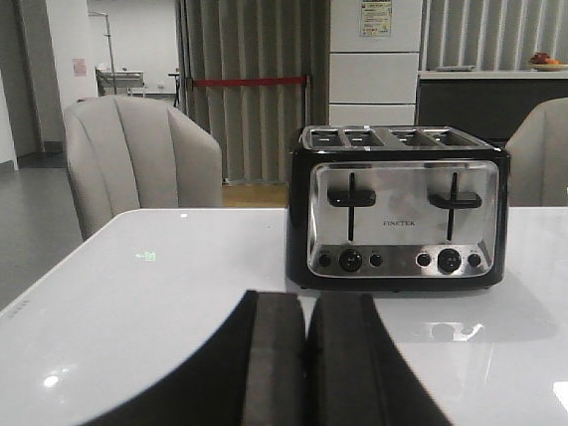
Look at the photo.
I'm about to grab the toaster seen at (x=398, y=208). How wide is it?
25.4 cm, roughly.
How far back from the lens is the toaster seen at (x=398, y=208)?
Maybe 56.1 cm.
